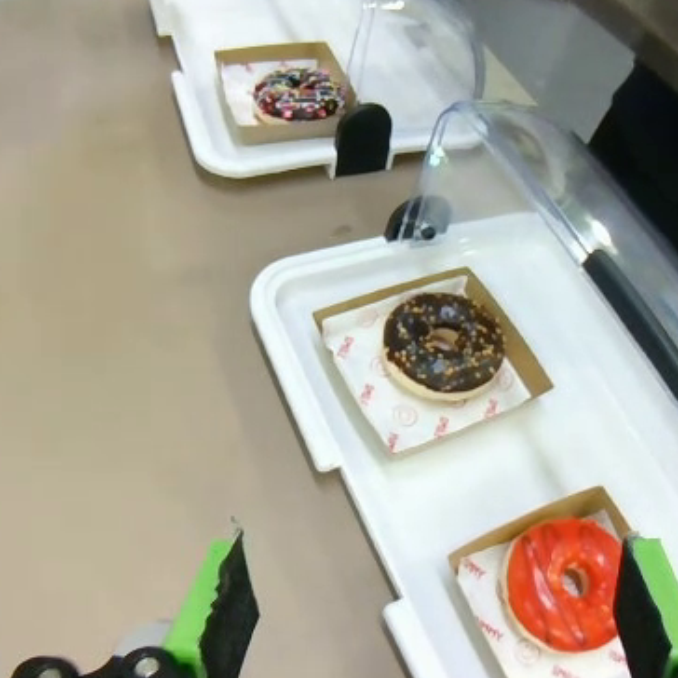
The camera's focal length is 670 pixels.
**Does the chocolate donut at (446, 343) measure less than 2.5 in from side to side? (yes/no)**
No

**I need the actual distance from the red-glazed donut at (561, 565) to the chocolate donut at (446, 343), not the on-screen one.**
Best guess: 7.3 in.

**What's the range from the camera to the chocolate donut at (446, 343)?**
Approximately 19.9 in.

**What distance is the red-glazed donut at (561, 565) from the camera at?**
16.5 in, roughly.

